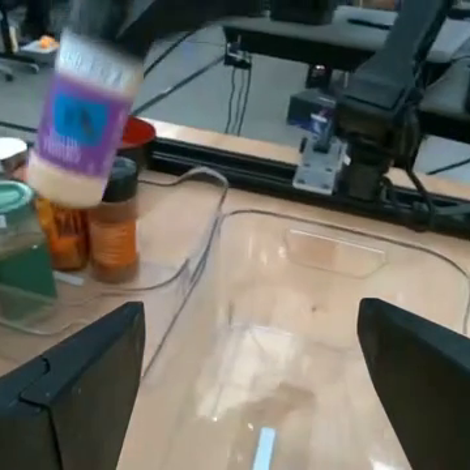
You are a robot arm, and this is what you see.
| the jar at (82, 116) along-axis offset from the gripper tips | 126 mm |
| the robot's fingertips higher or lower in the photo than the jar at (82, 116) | Lower |
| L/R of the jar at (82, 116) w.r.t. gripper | Left |
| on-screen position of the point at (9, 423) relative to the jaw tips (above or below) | Below |
